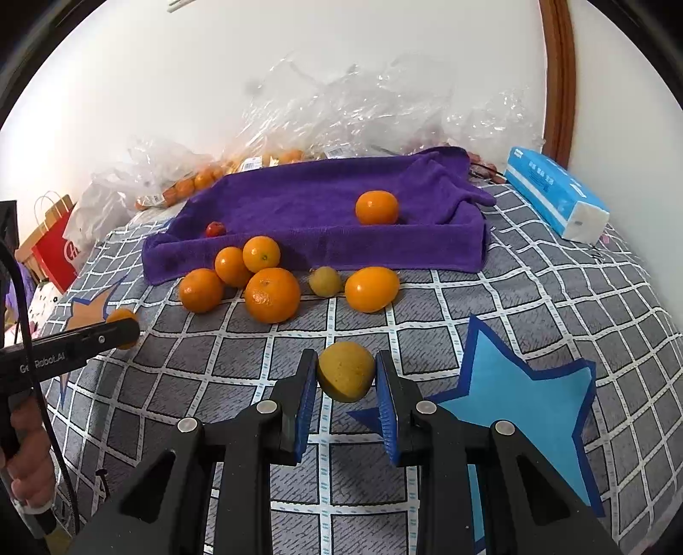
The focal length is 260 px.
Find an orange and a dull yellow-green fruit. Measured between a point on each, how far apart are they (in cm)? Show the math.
Orange: pixel (273, 291), depth: about 17.6 cm
Dull yellow-green fruit: pixel (347, 365), depth: about 10.3 cm
Offset across the image: about 5.8 cm
Depth offset = 17.6 - 10.3 = 7.3 cm
Distance = sqrt(offset across the image^2 + depth offset^2) = sqrt(5.8^2 + 7.3^2) = 9.3 cm
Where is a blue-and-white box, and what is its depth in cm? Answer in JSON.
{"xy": [534, 184], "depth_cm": 25.6}
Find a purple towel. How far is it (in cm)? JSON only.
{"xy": [299, 205], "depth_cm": 31.9}
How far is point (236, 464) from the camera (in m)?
0.050
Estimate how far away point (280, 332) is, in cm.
18.1
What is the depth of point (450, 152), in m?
0.338
